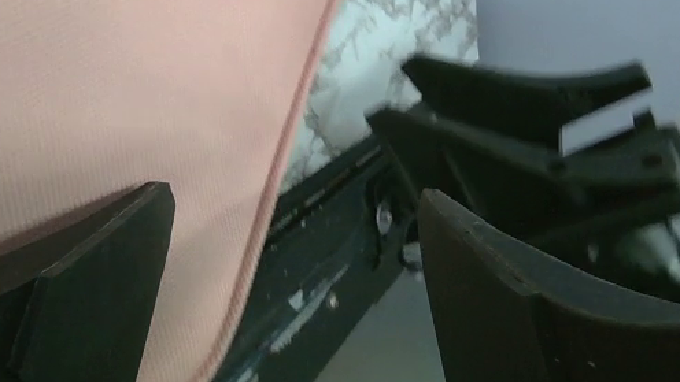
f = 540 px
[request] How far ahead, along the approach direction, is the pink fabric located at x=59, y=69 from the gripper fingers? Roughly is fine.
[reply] 8 mm.
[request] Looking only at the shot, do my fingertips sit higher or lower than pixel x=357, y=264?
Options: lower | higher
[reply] higher
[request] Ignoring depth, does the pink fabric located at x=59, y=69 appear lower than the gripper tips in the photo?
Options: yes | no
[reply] no
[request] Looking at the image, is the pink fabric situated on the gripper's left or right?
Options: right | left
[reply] left
